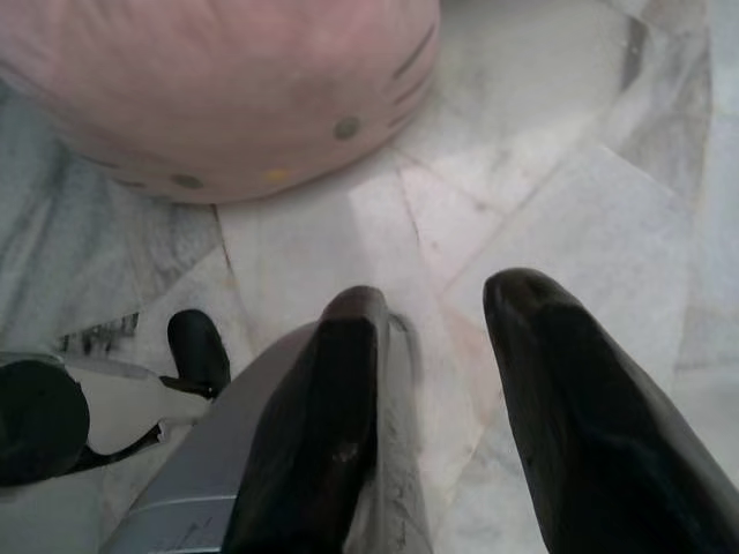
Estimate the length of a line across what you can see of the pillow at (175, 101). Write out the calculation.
Actual span ≈ 36.5 cm
Edges: (37, 101), (418, 101)
Span in pixels = 418 - 37 = 381 px
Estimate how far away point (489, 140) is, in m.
0.62
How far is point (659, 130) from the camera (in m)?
0.62
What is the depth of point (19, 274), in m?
0.68
